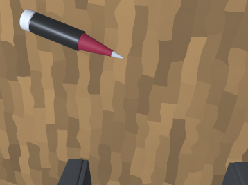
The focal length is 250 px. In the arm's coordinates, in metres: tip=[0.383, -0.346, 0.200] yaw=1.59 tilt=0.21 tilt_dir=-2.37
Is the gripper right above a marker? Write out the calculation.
Marker: at (62, 34)
Spot straight below the gripper: (168, 79)
Error right in the image: about -0.092 m
Error up in the image: about 0.043 m
Image right, in the arm's axes = (cos(yaw), sin(yaw)) = (cos(1.59), sin(1.59)) = (-0.019, 1.000)
Image up, in the arm's axes = (-sin(yaw), cos(yaw)) = (-1.000, -0.019)
Move = error right * image right + error up * image up = -0.092 * (-0.019, 1.000) + 0.043 * (-1.000, -0.019) = (-0.041, -0.093) m
Goal = tip + move = (0.383, -0.346) + (-0.041, -0.093) = (0.342, -0.439) m
Distance to move = sqrt((-0.041)^2 + (-0.093)^2) = 0.102 m
Lined up (within 0.02 m)? 0.102 >= 0.02, so no
